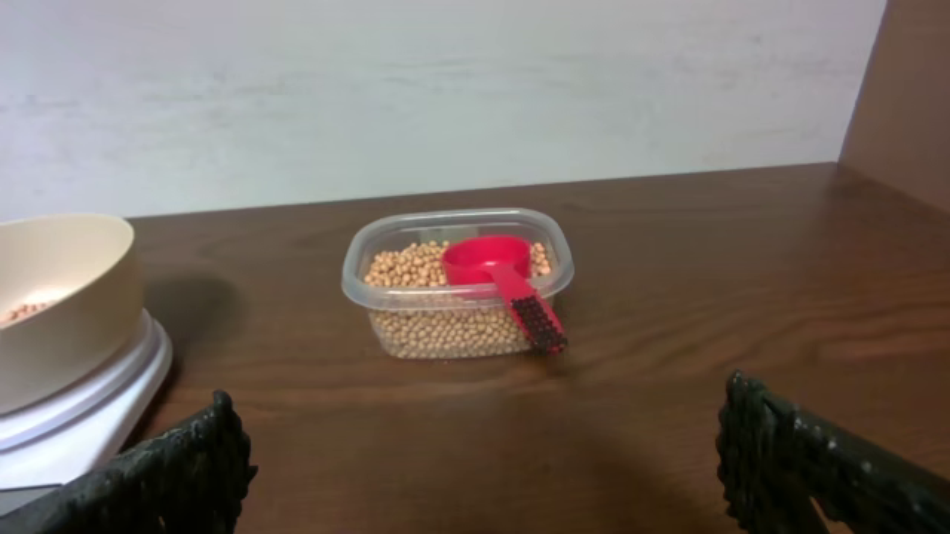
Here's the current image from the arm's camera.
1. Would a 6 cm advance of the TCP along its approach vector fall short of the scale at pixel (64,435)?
Yes
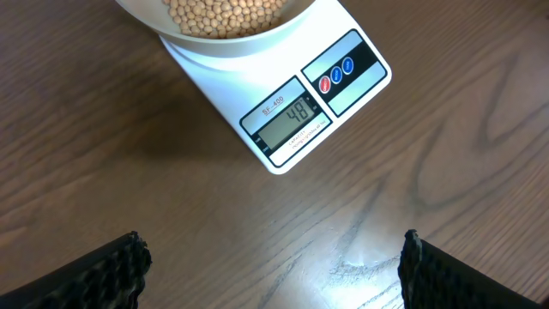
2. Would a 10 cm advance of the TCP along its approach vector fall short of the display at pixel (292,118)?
Yes
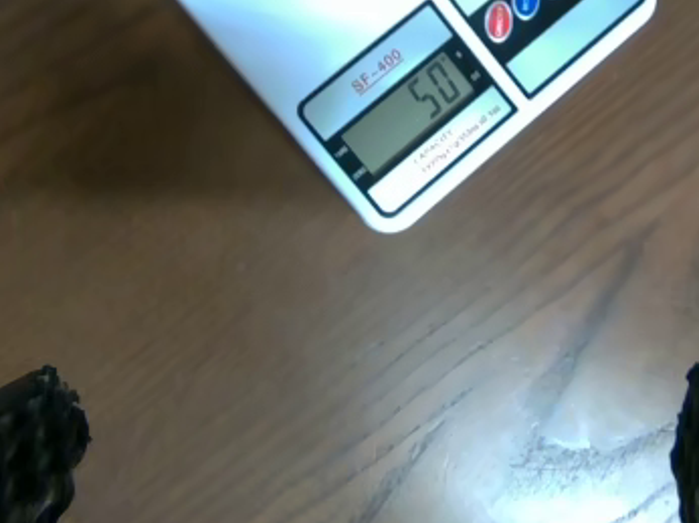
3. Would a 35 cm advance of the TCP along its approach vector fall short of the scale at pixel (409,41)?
No
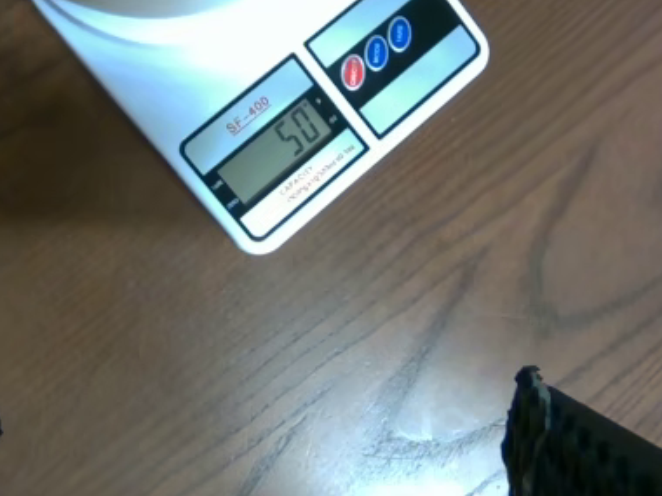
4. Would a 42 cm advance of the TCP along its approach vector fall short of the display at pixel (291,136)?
No
